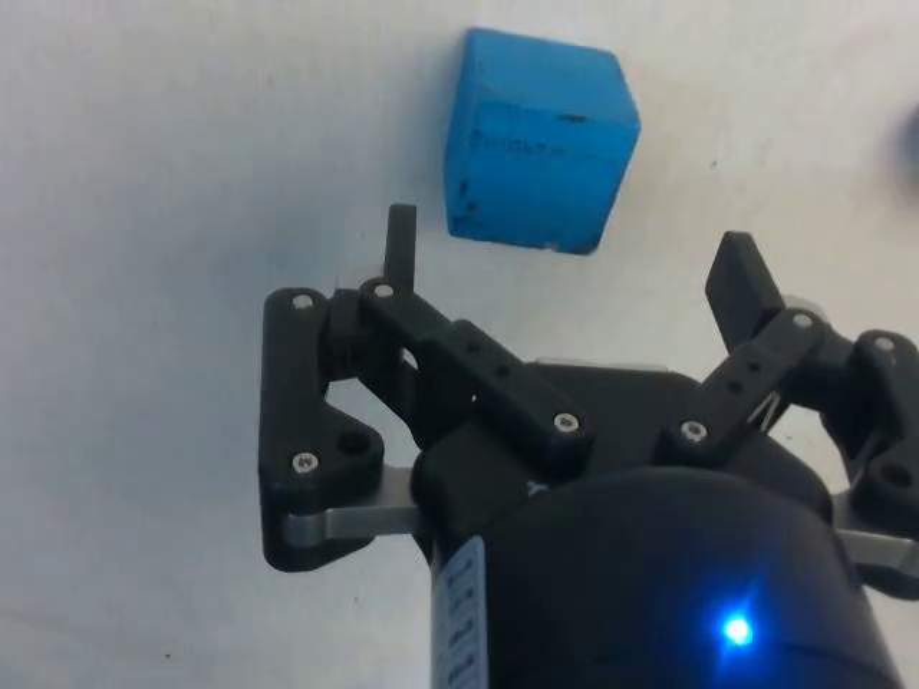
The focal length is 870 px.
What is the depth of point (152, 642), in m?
0.53
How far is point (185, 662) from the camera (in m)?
0.55
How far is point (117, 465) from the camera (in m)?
0.42
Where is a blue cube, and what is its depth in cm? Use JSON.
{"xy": [543, 125], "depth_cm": 25.5}
